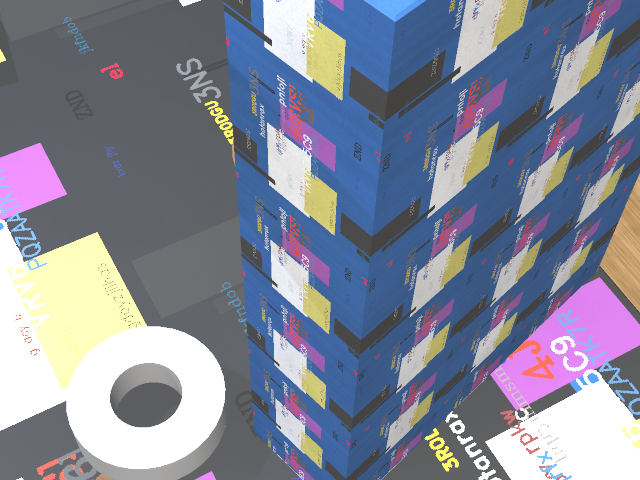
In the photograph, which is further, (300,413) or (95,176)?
(95,176)

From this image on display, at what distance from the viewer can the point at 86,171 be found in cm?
55.4

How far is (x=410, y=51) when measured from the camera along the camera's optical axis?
22.5cm

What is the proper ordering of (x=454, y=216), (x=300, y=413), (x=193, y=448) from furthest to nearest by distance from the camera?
(x=193, y=448) → (x=300, y=413) → (x=454, y=216)

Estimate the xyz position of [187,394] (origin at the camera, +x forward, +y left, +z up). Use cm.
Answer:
(45.7, 5.9, -6.9)

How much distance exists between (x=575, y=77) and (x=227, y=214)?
0.26m

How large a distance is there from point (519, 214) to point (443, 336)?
5.7cm

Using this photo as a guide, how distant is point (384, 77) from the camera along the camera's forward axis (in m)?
0.23

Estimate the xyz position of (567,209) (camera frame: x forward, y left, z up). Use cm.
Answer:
(40.5, -9.8, 1.2)

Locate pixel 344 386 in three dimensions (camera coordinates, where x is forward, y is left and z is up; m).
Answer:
(0.352, -0.008, -0.050)

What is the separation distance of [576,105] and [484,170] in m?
0.05

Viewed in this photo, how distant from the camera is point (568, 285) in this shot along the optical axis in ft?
1.62

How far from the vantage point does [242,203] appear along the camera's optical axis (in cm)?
32.5

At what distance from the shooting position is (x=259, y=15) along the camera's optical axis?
250 mm

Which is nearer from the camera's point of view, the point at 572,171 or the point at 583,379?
the point at 572,171

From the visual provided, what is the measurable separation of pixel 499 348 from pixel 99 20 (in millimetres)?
321

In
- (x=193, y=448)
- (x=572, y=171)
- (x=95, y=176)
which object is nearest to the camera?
(x=572, y=171)

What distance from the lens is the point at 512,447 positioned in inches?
18.35

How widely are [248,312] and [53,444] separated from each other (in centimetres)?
14.1

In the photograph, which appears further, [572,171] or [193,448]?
[193,448]

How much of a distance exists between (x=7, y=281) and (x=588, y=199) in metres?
0.28

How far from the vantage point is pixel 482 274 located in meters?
0.37

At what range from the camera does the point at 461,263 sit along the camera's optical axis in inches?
13.64
